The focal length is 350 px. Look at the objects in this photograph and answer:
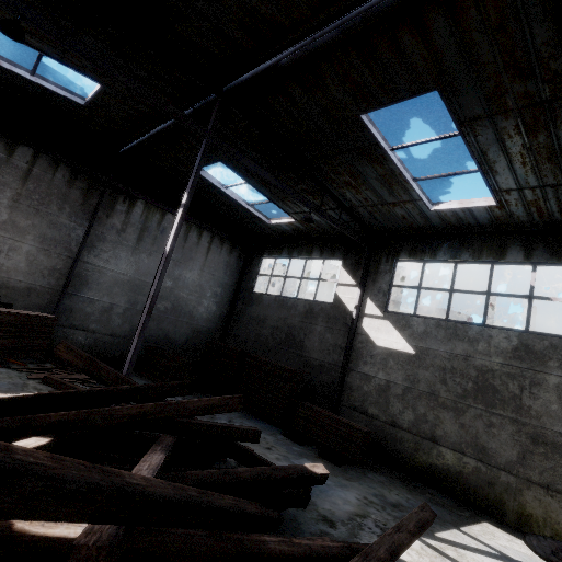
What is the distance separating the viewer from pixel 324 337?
1445 centimetres

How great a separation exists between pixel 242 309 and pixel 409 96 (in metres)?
13.7

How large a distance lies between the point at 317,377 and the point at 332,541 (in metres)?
9.68

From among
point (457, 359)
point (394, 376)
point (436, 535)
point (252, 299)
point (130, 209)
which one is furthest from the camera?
point (252, 299)

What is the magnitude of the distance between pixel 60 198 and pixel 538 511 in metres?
17.9

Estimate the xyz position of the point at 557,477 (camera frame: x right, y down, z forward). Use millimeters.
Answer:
(6558, 4639, 8403)

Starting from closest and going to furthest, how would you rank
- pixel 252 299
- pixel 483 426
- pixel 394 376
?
pixel 483 426 < pixel 394 376 < pixel 252 299

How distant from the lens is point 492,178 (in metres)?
8.69

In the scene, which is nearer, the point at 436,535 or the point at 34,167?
the point at 436,535

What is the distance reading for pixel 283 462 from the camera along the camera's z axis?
358 inches

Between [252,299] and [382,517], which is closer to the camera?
[382,517]

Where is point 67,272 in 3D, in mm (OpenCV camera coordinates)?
(-8439, -374, 14101)

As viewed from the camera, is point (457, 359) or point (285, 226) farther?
point (285, 226)

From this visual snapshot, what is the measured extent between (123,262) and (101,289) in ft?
4.73

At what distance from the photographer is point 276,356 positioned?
52.7 feet

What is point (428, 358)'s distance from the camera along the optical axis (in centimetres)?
1126

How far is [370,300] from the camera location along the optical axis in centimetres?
1341

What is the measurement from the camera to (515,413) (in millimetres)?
9291

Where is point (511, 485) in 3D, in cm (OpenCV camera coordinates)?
(581, 515, 898)

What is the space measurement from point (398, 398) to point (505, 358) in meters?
3.48

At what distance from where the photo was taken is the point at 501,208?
9745 mm

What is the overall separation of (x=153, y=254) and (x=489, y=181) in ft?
44.7

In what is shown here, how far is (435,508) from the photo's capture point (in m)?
8.71
